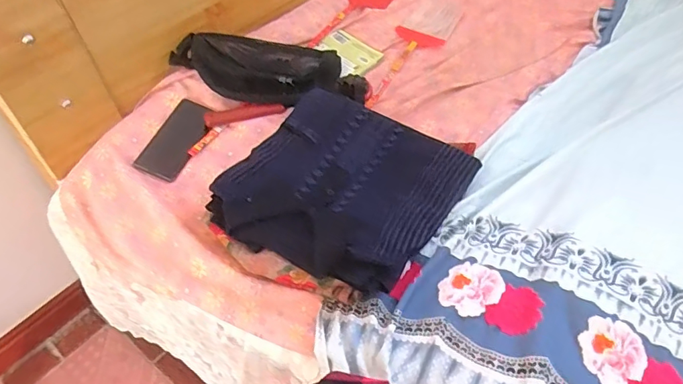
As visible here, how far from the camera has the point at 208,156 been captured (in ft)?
2.765

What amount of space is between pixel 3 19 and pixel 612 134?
37.37 inches

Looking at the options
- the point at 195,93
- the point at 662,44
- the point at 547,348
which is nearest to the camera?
the point at 547,348

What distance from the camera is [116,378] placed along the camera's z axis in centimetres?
109.6

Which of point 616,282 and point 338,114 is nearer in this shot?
point 616,282

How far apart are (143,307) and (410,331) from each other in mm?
521

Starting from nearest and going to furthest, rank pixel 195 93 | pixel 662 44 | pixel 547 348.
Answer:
pixel 547 348
pixel 195 93
pixel 662 44

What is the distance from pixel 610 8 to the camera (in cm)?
113.1

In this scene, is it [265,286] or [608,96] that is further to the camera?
[608,96]

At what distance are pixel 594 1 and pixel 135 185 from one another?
108.5 centimetres

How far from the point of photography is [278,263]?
0.692 meters

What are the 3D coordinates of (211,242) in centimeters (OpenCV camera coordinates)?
(-19.4, 7.5, 74.2)

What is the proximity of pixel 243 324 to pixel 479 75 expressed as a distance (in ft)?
2.211

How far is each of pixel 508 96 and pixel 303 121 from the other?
1.383 ft

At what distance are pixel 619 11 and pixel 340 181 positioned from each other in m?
0.797

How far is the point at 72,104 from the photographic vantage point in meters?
0.805

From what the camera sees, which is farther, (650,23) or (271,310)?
(650,23)

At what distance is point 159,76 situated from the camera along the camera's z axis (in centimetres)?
90.1

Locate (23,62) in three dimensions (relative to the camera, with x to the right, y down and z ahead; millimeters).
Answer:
(-468, -190, 730)

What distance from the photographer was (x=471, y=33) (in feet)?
3.565

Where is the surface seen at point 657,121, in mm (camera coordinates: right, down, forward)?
(542, -120, 851)

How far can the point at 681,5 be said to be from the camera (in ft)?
3.744

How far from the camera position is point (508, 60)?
1040 millimetres
